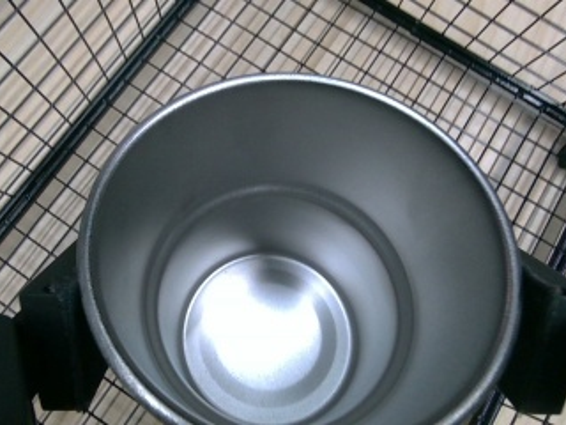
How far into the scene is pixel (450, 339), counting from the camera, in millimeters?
The camera is 76 mm from pixel (450, 339).

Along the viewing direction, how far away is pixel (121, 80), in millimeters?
172 mm from the camera.

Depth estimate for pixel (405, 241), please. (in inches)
The depth is 3.7 in.

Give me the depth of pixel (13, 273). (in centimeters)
Somewhere near 15.2 cm.

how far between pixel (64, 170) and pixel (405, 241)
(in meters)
Around 0.145 m.

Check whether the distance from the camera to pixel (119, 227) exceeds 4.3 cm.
Yes.

